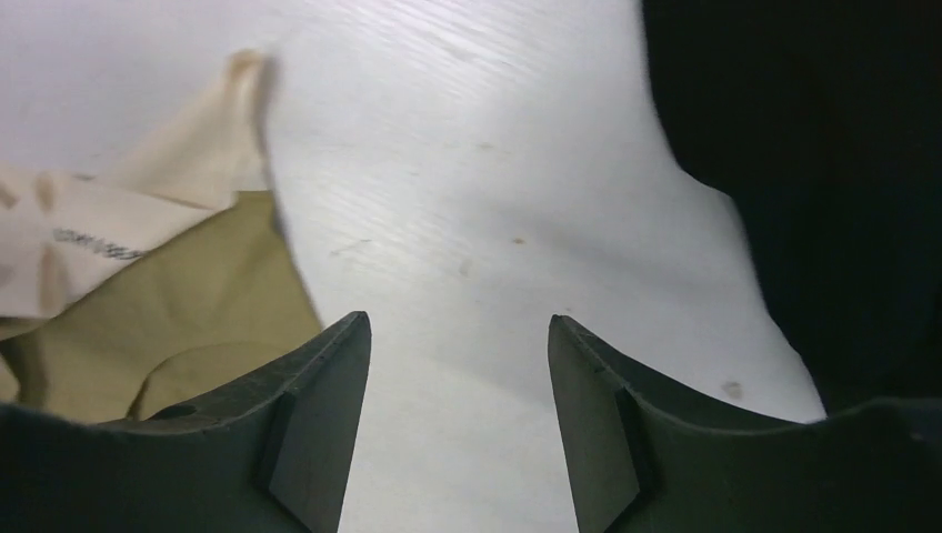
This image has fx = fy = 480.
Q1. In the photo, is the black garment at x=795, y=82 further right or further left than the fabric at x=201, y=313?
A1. Right.

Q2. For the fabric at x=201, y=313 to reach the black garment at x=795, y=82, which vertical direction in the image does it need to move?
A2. Up.

